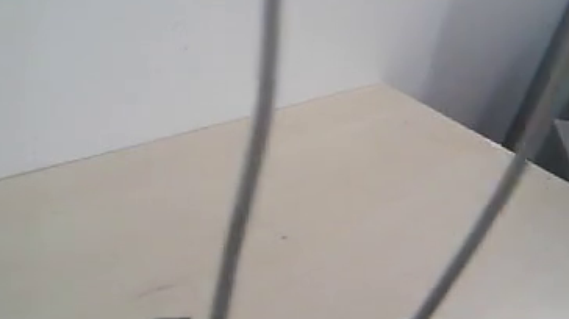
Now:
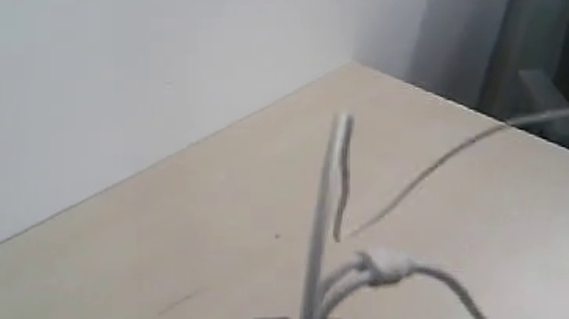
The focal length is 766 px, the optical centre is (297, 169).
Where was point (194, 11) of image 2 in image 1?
out of view
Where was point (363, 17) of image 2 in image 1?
[399, 33]
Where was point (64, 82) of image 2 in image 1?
[66, 13]
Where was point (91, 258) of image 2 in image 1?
[61, 225]
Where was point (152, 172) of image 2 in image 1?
[147, 149]
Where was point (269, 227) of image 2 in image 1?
[274, 227]
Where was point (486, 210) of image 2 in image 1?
[520, 250]
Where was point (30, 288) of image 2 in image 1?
out of view
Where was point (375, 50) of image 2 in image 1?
[405, 74]
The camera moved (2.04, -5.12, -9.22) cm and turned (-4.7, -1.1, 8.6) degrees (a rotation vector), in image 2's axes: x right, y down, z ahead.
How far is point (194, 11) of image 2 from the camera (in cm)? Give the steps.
In image 1: out of view, so can't triangulate
Depth by eye ≈ 66.1 cm
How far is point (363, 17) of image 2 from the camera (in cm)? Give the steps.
In image 1: (399, 33)
Lens distortion: small
Corrected for the turn = (399, 33) rotated by (4.7, 1.1, -8.6) degrees = (389, -48)
Parallax in y = -48 - 17 = -65 px
Pixels from centre = -48 - 169 = -217 px
Depth = (focal length · move down - pixels from centre · move ahead) / parallax = (766 · (-5.12) - (-217) · (-9.22)) / (-65) = (-3921.92 - 2000.74) / (-65) = -5922.66 / (-65) = 91.1 cm
